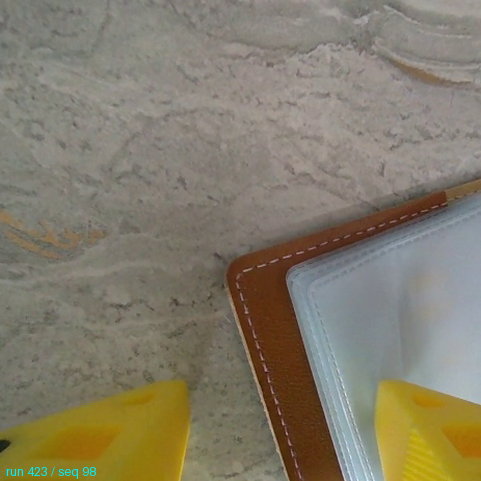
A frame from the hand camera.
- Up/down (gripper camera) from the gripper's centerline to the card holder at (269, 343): up
